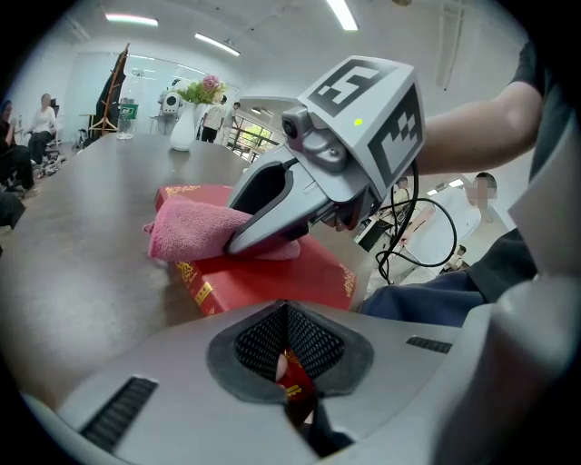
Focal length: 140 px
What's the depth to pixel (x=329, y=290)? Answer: 140 mm
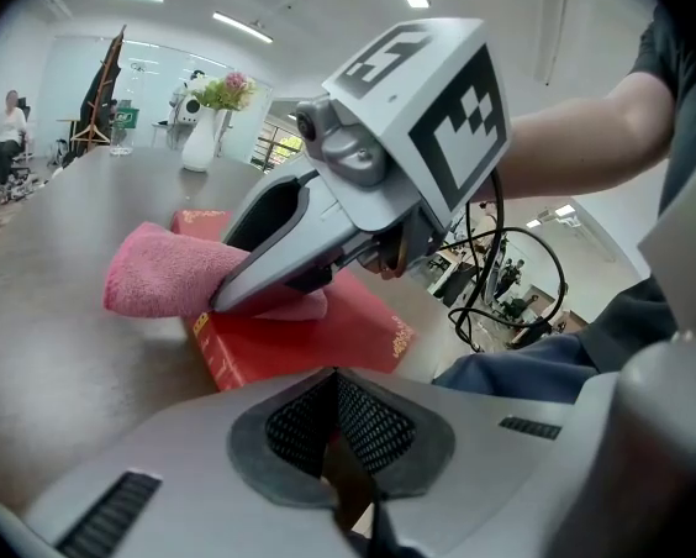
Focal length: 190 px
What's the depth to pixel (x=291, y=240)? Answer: 98 mm
